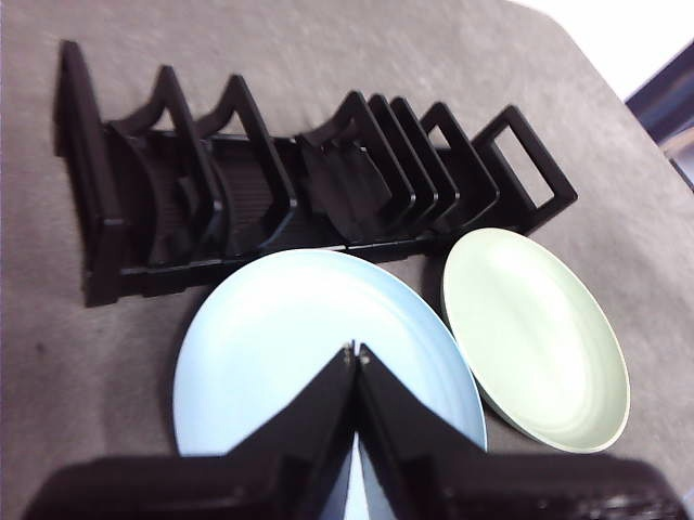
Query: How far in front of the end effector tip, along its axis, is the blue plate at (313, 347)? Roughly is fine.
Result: ~17 centimetres
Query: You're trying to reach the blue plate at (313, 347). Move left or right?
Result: left
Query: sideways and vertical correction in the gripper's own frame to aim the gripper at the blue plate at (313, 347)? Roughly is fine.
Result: 3 centimetres left and 10 centimetres down
